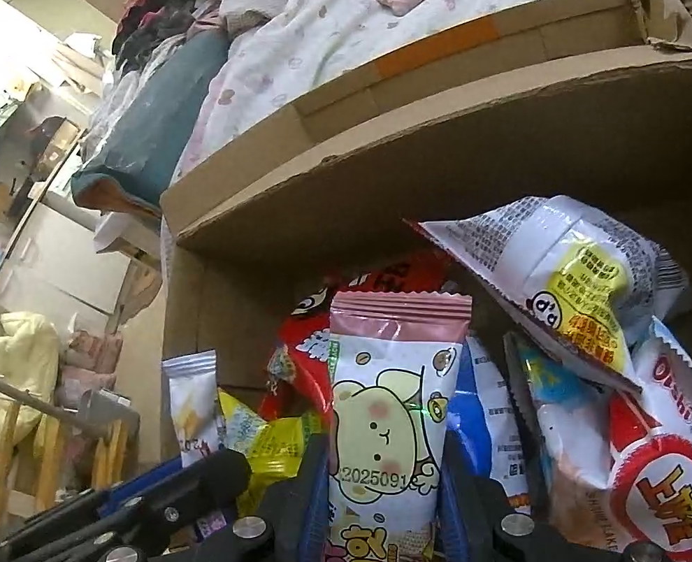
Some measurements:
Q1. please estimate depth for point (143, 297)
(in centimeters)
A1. 224.1 centimeters

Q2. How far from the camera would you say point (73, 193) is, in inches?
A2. 17.7 inches

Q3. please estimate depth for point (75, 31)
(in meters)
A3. 2.229 meters

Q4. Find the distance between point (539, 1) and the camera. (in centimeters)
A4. 23.1 centimeters

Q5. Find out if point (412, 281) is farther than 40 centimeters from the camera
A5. no

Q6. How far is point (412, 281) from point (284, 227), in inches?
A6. 2.9 inches

